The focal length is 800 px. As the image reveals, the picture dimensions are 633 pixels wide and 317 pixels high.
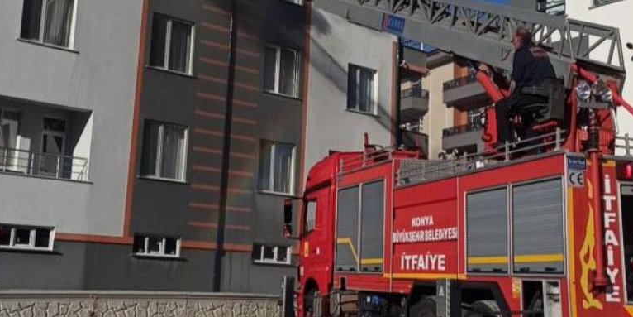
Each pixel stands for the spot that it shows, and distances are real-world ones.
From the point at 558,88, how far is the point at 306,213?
7170 millimetres

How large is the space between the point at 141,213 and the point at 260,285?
404 centimetres

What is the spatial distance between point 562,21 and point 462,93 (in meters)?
33.9

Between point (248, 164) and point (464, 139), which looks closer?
point (248, 164)

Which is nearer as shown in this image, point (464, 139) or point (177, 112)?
point (177, 112)

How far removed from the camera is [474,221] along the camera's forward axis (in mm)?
10257

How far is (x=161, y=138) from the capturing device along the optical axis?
68.0 ft

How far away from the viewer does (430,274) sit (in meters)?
11.2

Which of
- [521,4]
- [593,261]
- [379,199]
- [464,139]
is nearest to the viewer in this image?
[593,261]

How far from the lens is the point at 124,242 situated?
64.2 ft

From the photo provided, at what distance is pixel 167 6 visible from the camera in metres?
21.0

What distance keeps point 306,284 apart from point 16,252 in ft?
22.0

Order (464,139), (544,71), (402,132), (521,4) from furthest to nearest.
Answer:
(464,139)
(402,132)
(521,4)
(544,71)

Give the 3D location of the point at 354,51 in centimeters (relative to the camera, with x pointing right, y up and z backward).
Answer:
(120, 334, -2506)

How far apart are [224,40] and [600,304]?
15.3m

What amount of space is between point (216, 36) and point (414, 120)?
76.7ft

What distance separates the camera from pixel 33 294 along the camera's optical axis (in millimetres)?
13780

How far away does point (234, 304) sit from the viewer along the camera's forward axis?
16188mm

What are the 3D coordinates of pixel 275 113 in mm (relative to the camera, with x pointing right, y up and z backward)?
(-1164, 1275, -22959)

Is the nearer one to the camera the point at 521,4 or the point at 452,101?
the point at 521,4

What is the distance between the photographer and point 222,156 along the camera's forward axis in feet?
71.1

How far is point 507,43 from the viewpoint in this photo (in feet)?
44.0

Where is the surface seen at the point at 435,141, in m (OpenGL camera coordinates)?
(7.18, 1.00, -48.58)
